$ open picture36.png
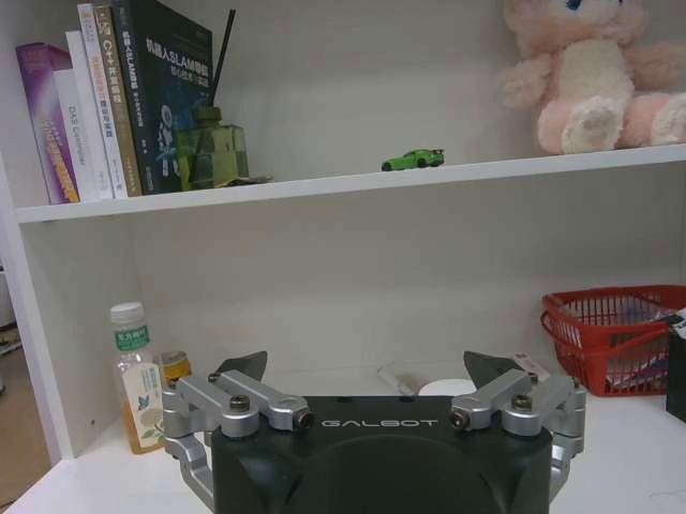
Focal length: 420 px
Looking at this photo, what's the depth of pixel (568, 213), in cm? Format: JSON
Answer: {"result_cm": 71.6}
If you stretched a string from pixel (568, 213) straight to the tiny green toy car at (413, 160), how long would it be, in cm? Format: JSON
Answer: {"result_cm": 35.7}
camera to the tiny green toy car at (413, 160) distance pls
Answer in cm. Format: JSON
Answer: {"result_cm": 52.1}
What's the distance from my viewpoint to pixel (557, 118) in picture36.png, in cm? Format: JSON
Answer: {"result_cm": 51.6}
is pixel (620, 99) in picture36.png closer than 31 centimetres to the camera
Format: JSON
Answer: {"result": false}
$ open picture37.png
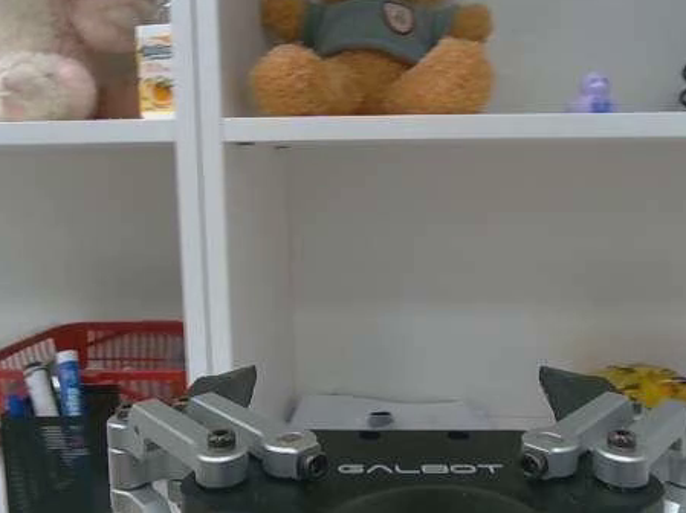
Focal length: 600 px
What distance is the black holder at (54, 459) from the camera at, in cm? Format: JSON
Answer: {"result_cm": 50.2}
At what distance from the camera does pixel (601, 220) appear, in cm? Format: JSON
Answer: {"result_cm": 67.3}
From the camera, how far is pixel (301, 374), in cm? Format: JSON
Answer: {"result_cm": 75.2}
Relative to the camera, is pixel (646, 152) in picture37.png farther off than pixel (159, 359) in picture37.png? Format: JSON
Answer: {"result": false}
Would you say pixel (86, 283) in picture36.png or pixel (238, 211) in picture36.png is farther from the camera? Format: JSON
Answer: {"result": "pixel (238, 211) in picture36.png"}
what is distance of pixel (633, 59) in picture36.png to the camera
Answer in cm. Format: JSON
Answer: {"result_cm": 56.9}
